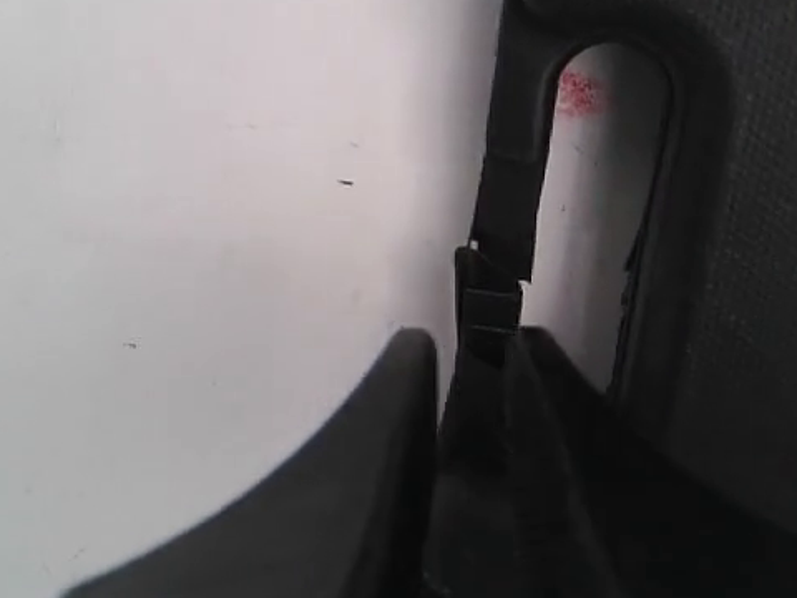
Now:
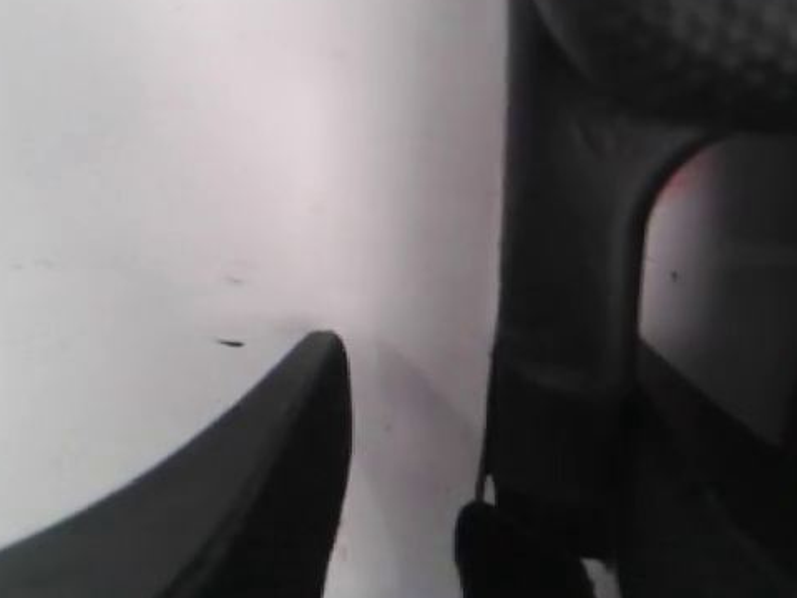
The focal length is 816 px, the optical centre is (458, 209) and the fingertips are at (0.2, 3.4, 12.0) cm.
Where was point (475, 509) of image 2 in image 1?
[465, 250]
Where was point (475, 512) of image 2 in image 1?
[466, 250]
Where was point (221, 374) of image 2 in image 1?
[338, 203]
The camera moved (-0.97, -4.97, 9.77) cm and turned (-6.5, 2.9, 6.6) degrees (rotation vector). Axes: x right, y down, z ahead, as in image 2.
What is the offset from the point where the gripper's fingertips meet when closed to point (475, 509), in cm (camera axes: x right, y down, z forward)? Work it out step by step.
In image 1: (465, 250)
Lens distortion: small
Corrected for the turn = (465, 250) rotated by (6.5, -2.9, -6.6) degrees = (423, 159)
Parallax in y = 159 − 509 = -350 px
Pixels from centre = 159 − 209 = -50 px
Depth = (focal length × move down − pixels from centre × move ahead) / parallax = (816 × (-4.97) − (-50) × 9.77) / (-350) = (-4055.52 − (-488.5)) / (-350) = -3567.02 / (-350) = 10.2 cm
Right of the camera = (x − centre x) × depth / focal length = (475 − 458) × 10.2 / 816 = 0.2 cm
Down from the camera = (y − centre y) × depth / focal length = (509 − 209) × 10.2 / 816 = 3.8 cm
From the fingertips = (right, down, depth) − fingertips = (0.2, 3.8, 10.2) − (0.2, 3.4, 12.0) = (0.0, 0.4, -1.8) cm
Between the fingers? yes
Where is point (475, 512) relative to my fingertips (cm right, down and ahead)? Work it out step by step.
In image 1: (466, 250)
Lens distortion: small
Corrected for the turn = (466, 250) rotated by (6.5, -2.9, -6.6) degrees = (424, 159)
Parallax in y = 159 − 512 = -353 px
Pixels from centre = 159 − 209 = -50 px
Depth = (focal length × move down − pixels from centre × move ahead) / parallax = (816 × (-4.97) − (-50) × 9.77) / (-353) = (-4055.52 − (-488.5)) / (-353) = -3567.02 / (-353) = 10.1 cm
Right of the camera = (x − centre x) × depth / focal length = (475 − 458) × 10.1 / 816 = 0.2 cm
Down from the camera = (y − centre y) × depth / focal length = (512 − 209) × 10.1 / 816 = 3.8 cm
From the fingertips = (right, down, depth) − fingertips = (0.2, 3.8, 10.1) − (0.2, 3.4, 12.0) = (0.0, 0.4, -1.9) cm
Between the fingers? yes
